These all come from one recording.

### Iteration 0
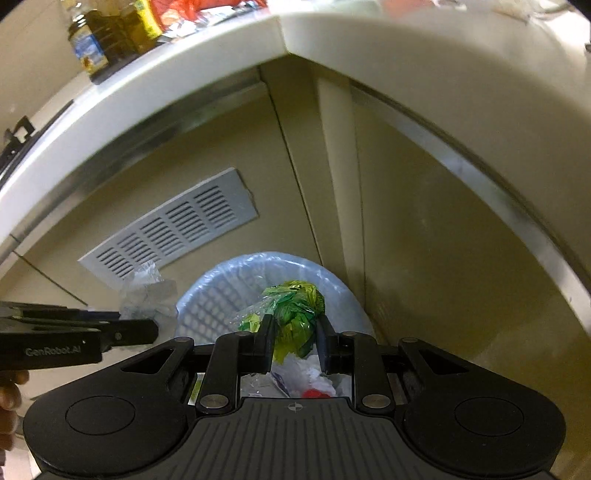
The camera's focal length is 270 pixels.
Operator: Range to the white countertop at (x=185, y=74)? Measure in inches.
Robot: 6.6
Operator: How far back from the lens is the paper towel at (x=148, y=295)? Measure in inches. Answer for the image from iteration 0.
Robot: 7.3
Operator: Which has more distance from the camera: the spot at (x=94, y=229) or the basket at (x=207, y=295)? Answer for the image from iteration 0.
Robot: basket at (x=207, y=295)

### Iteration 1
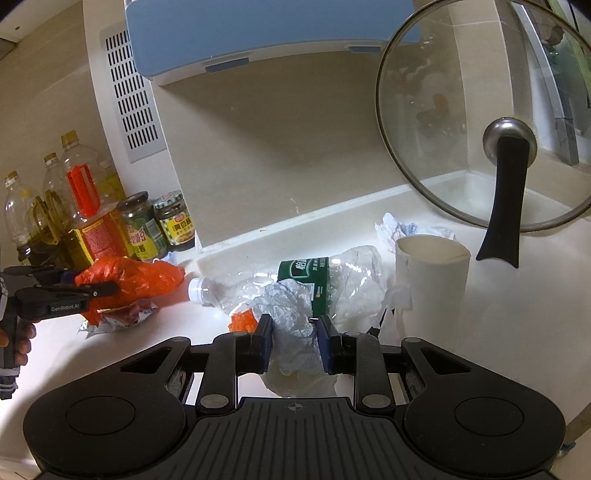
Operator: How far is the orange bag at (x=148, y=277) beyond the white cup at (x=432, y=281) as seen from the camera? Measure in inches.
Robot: 6.8
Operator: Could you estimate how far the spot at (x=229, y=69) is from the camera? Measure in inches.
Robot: 9.8
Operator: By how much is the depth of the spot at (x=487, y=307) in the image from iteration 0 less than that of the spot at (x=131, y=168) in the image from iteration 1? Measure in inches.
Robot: 12.6

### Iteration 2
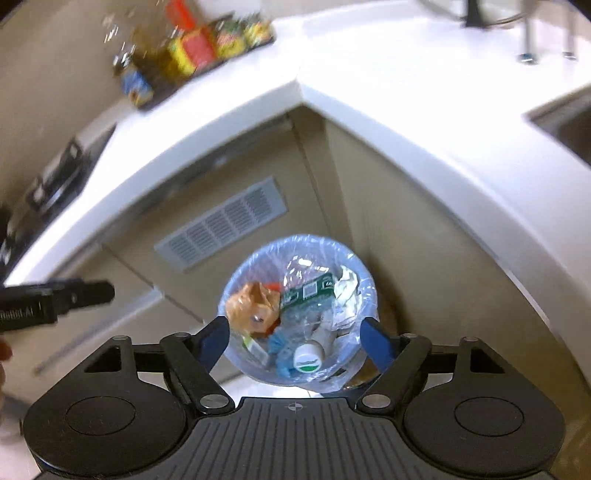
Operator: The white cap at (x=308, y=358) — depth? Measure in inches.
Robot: 11.8
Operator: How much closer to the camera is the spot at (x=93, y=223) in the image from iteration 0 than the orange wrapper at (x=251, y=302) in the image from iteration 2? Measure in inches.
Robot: 6.2
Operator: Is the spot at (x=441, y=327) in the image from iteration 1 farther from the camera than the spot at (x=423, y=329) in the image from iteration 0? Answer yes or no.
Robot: no
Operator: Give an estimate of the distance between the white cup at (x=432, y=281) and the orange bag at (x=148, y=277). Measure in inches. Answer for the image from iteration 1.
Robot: 12.5
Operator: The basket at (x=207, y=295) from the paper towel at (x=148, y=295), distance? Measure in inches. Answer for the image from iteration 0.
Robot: 6.2
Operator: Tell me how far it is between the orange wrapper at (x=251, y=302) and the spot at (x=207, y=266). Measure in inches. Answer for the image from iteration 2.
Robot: 5.7
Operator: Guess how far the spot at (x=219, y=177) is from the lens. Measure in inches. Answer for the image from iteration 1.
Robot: 12.0
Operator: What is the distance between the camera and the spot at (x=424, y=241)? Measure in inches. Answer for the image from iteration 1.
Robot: 6.2
